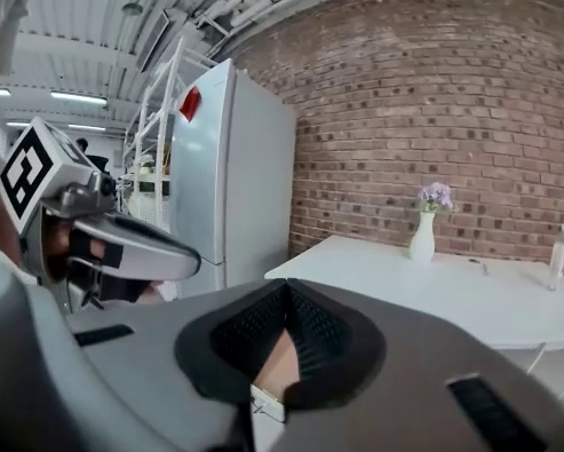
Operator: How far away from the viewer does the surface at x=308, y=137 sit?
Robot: 0.976 meters
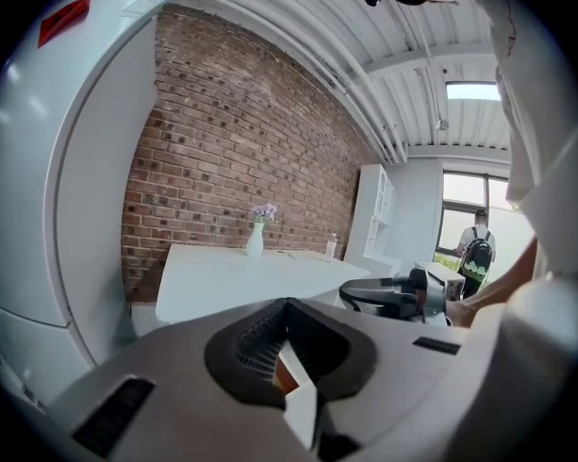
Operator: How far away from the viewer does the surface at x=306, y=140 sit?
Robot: 1.119 meters
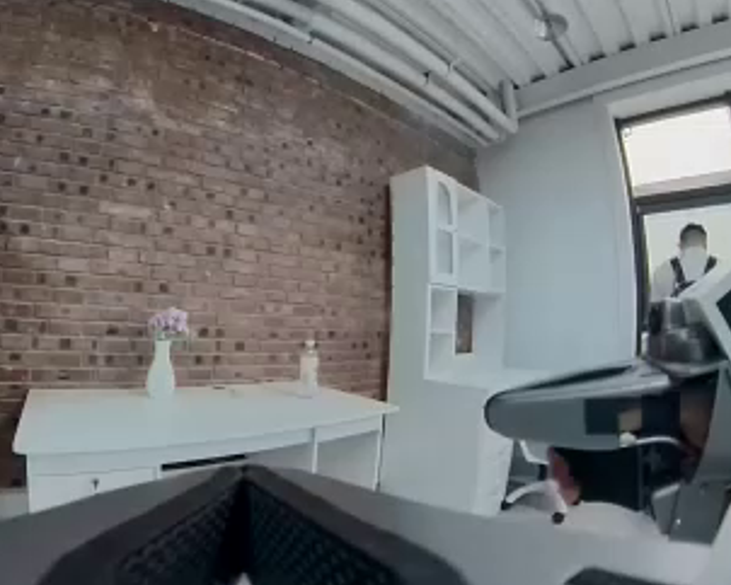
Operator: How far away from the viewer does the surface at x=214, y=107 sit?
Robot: 1.458 meters
